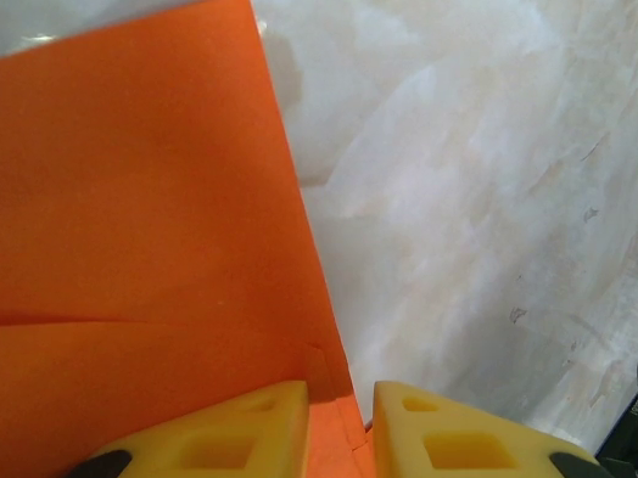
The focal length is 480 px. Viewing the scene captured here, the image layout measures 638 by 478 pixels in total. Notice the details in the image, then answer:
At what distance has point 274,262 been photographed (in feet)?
0.253

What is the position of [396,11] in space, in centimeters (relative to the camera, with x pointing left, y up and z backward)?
(-1.3, 3.8, -7.9)

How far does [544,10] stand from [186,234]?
100 mm

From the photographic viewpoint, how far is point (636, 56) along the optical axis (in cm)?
15.8

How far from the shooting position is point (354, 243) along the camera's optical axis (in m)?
0.091

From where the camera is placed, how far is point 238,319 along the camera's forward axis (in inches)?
3.02

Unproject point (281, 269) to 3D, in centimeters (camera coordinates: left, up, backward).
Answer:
(0.6, -0.5, -7.9)

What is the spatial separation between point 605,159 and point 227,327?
0.156m

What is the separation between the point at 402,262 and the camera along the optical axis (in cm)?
10.3

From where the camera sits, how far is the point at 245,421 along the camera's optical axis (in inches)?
2.89

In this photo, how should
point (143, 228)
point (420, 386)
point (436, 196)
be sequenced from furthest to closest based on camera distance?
point (420, 386)
point (436, 196)
point (143, 228)

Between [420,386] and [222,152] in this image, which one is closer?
[222,152]

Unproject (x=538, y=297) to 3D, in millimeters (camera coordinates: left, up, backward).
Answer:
(-77, -20, -165)

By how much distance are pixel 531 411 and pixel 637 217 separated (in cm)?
10.6

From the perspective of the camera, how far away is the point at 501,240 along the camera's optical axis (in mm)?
132

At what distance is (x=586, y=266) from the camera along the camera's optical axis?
190mm

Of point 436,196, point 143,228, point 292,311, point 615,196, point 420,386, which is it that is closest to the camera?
point 143,228

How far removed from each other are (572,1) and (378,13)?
0.240 feet

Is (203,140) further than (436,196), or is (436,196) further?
(436,196)

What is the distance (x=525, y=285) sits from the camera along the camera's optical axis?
0.153 m

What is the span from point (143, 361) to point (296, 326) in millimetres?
26

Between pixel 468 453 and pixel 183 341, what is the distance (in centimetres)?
4.6

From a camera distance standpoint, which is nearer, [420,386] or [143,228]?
[143,228]
